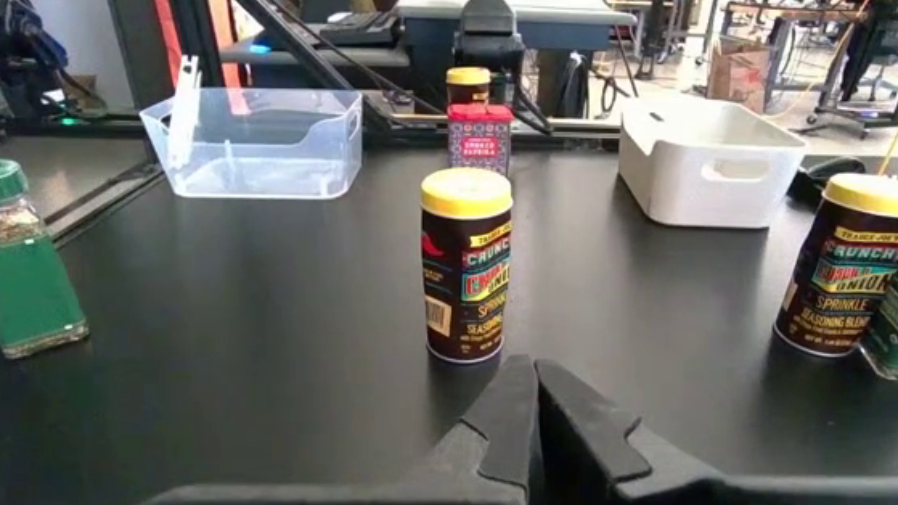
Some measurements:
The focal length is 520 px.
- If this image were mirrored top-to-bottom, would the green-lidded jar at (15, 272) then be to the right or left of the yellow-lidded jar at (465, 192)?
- Left.
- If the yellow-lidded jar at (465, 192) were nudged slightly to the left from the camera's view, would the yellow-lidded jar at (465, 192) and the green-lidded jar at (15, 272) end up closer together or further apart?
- Closer together.
